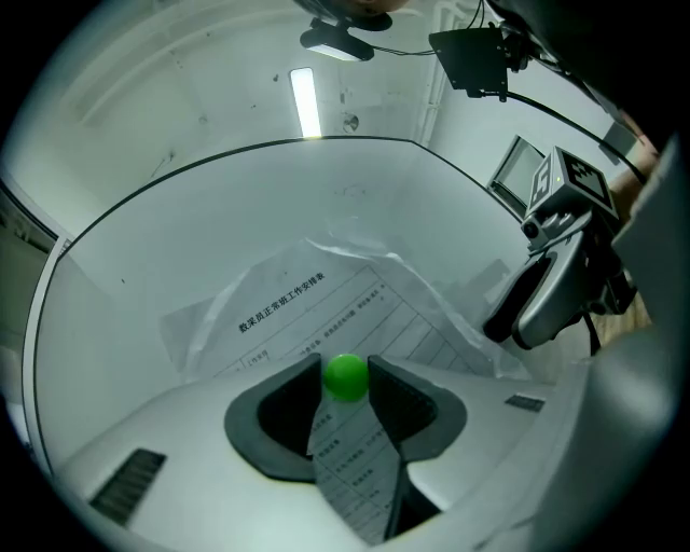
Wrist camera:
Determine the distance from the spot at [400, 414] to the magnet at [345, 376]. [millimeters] roughly 49 mm
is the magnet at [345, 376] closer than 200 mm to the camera yes
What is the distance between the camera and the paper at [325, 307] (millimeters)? roughly 124 mm
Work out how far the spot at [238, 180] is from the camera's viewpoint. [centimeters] roughly 20.2 cm
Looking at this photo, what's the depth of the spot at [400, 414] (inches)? roughly 2.7 in
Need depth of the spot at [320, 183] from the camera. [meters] roughly 0.215 m
